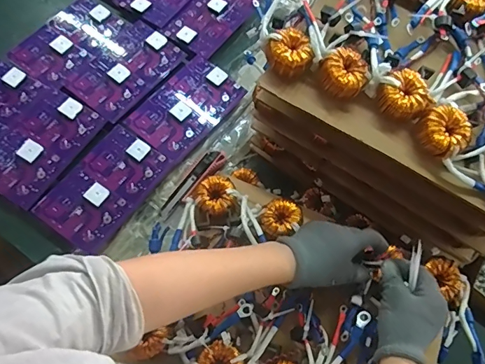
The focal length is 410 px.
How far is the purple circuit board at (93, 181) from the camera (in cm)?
67.9
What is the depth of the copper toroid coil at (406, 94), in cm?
52.1
